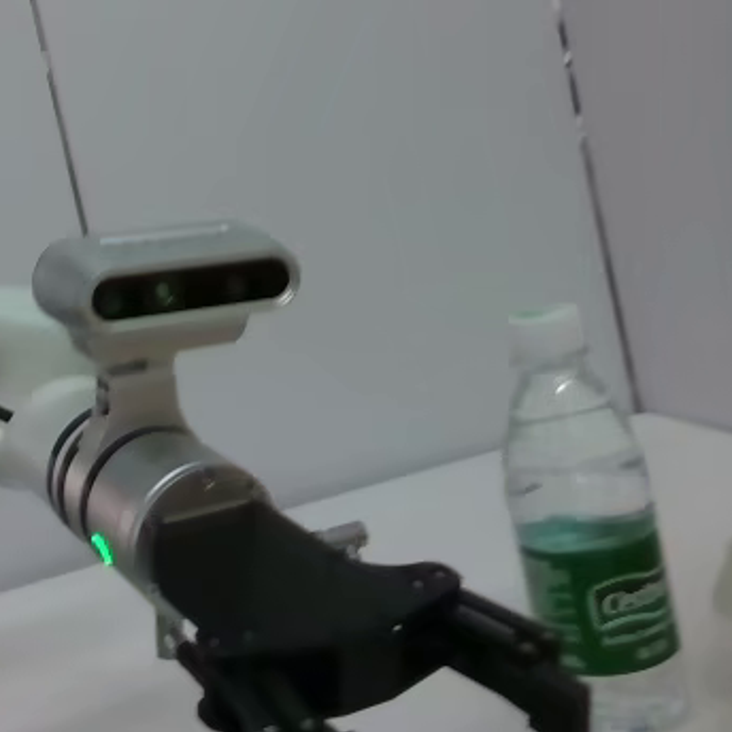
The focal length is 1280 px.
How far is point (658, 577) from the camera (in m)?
0.53
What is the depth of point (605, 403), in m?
0.54
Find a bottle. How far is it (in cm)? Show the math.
Location: (592, 569)
Opposite edges: (517, 545), (657, 515)
Span in the image = sqrt((657 - 517)**2 + (545 - 515)**2) = 143 px
Real span ~ 5.8 cm
Depth = focal length * real span / span in the image = 1280 * 5.8 / 143 = 51.9 cm
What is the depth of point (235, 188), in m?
0.96
